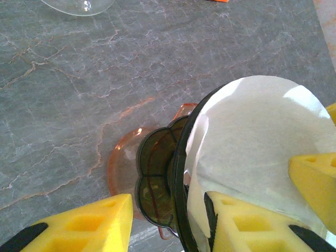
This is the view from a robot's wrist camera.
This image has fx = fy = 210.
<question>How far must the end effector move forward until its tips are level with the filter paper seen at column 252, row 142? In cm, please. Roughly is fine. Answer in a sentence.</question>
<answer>Measured along the approach axis, the fingertips are short of the filter paper seen at column 252, row 142 by 4 centimetres.</answer>
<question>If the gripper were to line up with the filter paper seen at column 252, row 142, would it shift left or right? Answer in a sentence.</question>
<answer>The filter paper seen at column 252, row 142 lies to the gripper's right.</answer>
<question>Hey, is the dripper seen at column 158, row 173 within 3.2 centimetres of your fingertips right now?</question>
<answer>Nope</answer>
